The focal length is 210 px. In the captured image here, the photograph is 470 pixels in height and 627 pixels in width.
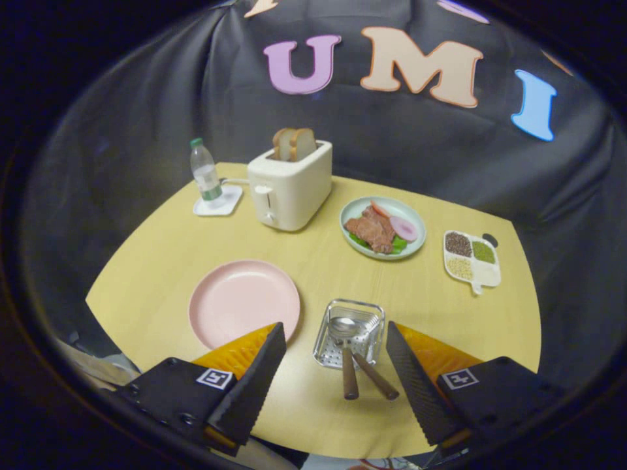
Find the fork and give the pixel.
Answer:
(375, 375)

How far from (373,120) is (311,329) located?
66.1cm

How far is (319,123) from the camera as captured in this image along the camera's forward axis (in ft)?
2.063

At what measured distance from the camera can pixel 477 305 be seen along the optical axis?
32.1 cm

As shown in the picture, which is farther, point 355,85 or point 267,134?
point 267,134

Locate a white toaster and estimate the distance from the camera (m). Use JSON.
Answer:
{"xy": [290, 185], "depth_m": 0.394}

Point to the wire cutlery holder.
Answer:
(349, 331)

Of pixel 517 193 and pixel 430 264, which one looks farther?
pixel 517 193

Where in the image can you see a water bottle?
(206, 171)

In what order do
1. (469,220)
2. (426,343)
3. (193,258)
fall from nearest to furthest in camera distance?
1. (426,343)
2. (193,258)
3. (469,220)

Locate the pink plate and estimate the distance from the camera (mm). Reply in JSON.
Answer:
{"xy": [242, 301], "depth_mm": 361}

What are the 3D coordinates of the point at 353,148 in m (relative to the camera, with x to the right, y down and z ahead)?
(0.125, -0.335, 0.656)

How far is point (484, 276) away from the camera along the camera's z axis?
0.348 m

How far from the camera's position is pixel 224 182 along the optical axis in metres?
0.668

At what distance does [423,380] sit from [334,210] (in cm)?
50.3

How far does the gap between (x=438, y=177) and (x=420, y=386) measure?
709 mm

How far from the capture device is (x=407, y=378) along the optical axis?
0.265 ft

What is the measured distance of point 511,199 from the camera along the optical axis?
482mm

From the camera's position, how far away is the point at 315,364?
0.925 feet

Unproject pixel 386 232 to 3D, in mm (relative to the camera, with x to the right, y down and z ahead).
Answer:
(153, -8, 429)

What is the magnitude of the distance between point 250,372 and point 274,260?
0.370 metres

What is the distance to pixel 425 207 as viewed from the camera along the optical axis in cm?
54.9
